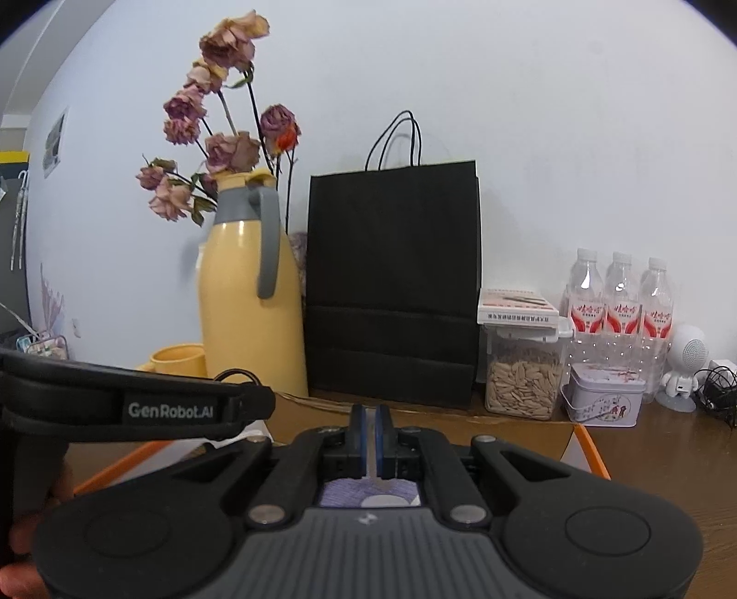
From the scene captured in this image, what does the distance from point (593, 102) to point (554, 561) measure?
0.63 m

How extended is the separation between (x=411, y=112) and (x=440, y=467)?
0.59 metres

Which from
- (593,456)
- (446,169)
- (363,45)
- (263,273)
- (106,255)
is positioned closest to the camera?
(593,456)

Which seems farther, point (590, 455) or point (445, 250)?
point (445, 250)

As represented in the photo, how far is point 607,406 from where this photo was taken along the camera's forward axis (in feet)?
1.17

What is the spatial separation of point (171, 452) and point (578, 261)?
56.3 cm

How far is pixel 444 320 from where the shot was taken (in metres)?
0.44

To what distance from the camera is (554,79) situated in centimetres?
38.9

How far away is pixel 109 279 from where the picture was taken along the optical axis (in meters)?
0.93

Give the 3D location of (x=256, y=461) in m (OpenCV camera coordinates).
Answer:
(-0.028, 0.032, 0.077)

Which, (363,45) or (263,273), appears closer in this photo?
(263,273)

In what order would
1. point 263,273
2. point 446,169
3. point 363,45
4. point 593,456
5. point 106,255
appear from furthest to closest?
point 106,255 > point 363,45 > point 446,169 > point 263,273 > point 593,456

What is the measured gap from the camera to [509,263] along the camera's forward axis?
500 millimetres

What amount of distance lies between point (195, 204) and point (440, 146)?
1.363 ft

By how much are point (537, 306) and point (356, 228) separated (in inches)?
10.52

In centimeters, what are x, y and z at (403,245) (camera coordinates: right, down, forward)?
(4.5, -11.5, 44.7)

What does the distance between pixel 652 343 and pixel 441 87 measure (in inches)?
20.96

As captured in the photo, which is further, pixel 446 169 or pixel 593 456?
pixel 446 169

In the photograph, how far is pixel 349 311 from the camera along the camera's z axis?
0.49 m

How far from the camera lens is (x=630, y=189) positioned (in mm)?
391

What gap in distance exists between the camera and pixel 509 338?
398 millimetres

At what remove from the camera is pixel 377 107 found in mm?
512

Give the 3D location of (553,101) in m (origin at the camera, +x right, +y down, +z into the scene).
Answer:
(0.299, -0.375, 0.402)
